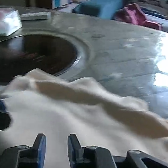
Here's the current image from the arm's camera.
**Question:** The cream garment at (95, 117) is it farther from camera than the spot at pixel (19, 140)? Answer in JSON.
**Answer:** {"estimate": true}

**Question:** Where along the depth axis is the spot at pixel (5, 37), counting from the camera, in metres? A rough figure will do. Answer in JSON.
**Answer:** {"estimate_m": 0.50}

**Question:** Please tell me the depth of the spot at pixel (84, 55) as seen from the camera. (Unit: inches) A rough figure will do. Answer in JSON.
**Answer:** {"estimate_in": 16}

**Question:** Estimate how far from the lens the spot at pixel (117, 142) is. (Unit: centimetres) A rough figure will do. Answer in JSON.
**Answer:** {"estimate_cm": 21}

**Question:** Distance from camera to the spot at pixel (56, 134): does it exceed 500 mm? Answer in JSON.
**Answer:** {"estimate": false}

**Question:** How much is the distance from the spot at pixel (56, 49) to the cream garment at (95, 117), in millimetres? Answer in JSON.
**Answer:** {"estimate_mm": 245}

